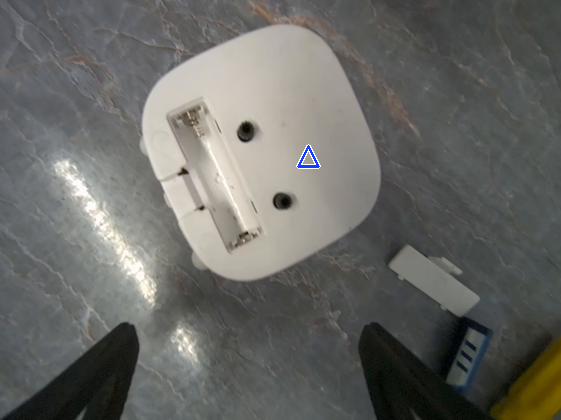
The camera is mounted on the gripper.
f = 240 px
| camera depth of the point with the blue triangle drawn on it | 0.10 m |
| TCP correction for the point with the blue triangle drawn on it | 0.02 m to the right and 0.06 m up |
